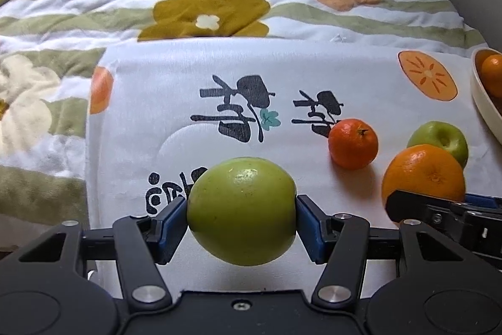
Does the green fruit at [241, 213] surpass 8.3 centimetres in width? Answer in JSON. Answer: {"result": false}
i need the depth for the green fruit at [241, 213]
[centimetres] Answer in JSON. Answer: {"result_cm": 12}
